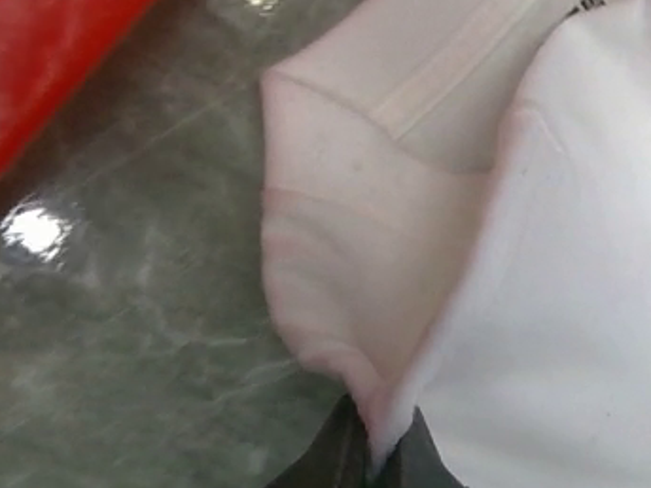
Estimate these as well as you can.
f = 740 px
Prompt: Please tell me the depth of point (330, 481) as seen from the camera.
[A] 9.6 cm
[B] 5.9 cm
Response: A

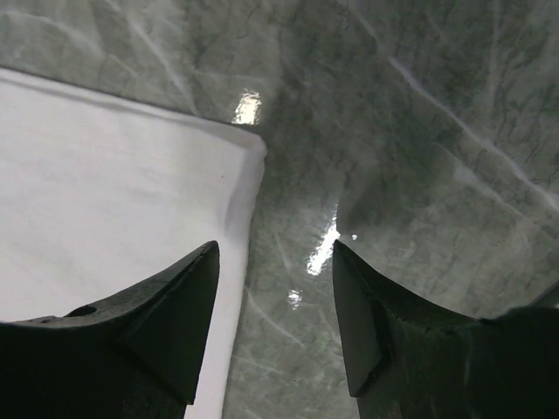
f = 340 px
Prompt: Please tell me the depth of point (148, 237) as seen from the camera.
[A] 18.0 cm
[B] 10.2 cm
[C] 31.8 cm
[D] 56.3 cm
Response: A

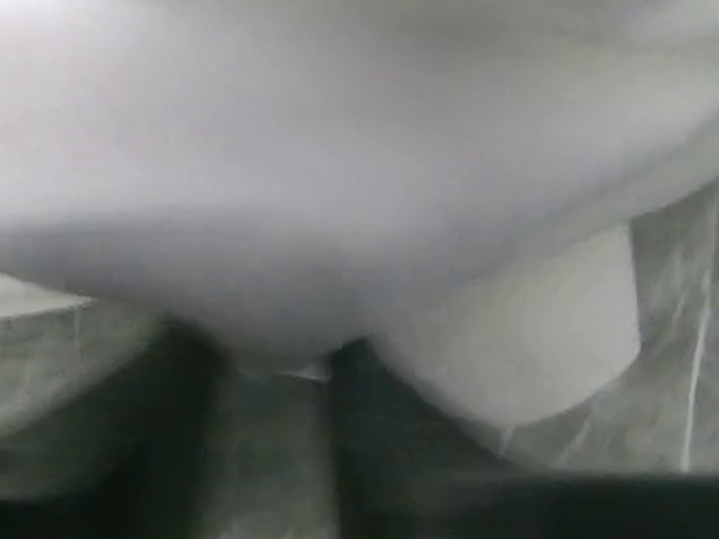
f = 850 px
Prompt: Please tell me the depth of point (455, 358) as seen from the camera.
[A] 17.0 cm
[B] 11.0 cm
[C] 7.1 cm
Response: A

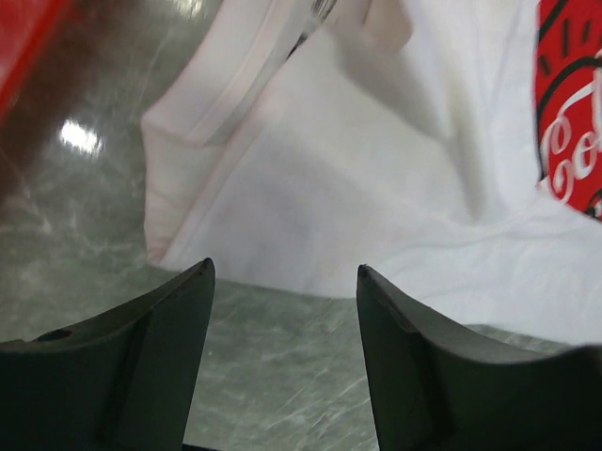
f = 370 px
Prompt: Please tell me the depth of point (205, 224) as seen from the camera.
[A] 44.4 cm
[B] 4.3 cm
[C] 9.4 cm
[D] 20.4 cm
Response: D

